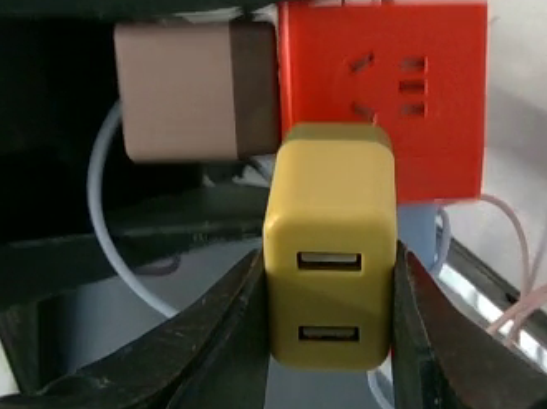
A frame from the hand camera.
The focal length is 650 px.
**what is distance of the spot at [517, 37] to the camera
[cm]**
29.5

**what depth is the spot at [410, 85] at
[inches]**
7.0

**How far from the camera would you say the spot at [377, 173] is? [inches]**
5.3

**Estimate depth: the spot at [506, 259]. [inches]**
12.3

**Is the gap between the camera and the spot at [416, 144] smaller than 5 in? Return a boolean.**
False

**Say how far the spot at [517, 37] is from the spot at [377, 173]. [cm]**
20.0

